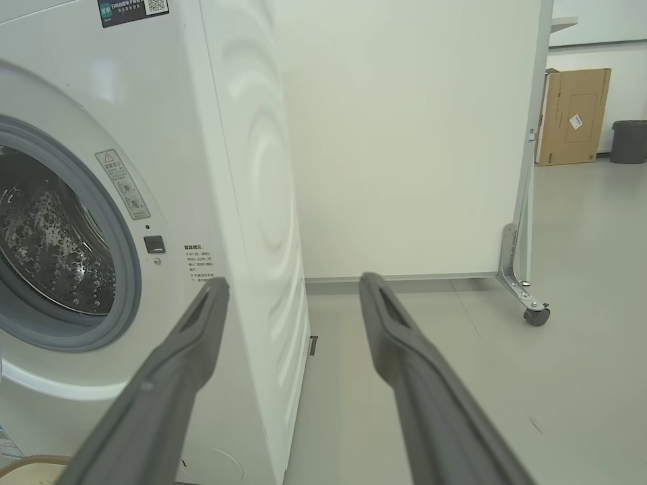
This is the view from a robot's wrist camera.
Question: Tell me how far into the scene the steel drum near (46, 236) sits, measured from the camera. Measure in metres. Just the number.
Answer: 0.518

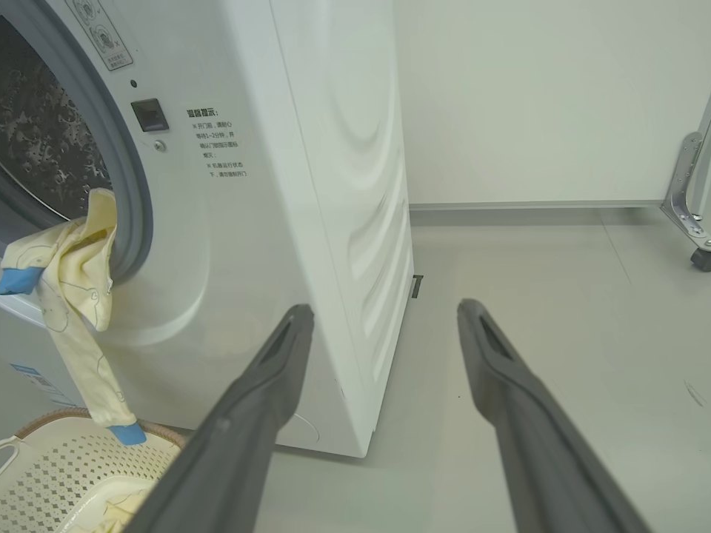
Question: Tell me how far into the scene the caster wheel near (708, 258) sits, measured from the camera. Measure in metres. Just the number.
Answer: 0.664

